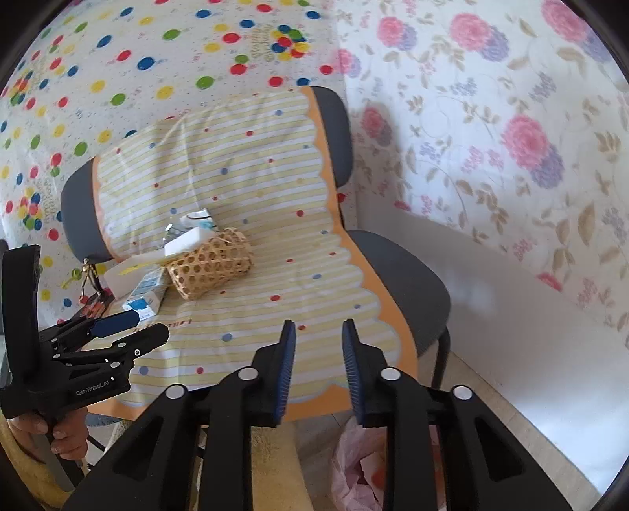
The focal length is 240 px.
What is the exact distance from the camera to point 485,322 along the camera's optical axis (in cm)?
54.7

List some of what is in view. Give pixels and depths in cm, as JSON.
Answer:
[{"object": "pink trash bag", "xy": [366, 471], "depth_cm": 38.1}, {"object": "striped yellow cloth", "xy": [275, 243], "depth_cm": 52.6}, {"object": "white box", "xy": [188, 238], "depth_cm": 39.6}, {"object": "woven bamboo basket", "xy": [210, 263], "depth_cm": 35.7}, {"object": "blue-and-white carton", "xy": [146, 292], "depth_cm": 34.4}, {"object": "crumpled wrapper", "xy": [196, 220], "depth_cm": 44.7}]

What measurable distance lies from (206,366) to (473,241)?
616 millimetres

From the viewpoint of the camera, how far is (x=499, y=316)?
1.623ft

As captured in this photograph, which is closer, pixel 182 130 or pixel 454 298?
pixel 182 130

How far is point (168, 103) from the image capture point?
0.47 m

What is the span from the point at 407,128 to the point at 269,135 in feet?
1.26

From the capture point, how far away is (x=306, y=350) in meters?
0.27

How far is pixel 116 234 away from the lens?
0.43 m

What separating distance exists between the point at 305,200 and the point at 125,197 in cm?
42.2

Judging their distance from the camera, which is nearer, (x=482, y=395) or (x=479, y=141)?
(x=479, y=141)

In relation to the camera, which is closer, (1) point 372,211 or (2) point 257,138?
(2) point 257,138

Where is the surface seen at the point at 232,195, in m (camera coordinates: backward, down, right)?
(-0.473, -0.152, -0.179)

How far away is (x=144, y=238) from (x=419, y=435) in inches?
23.34

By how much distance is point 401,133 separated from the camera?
588mm

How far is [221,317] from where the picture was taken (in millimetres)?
332

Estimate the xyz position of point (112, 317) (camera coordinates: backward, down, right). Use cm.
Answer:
(-17.0, 4.8, -20.0)

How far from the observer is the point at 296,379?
24.4cm
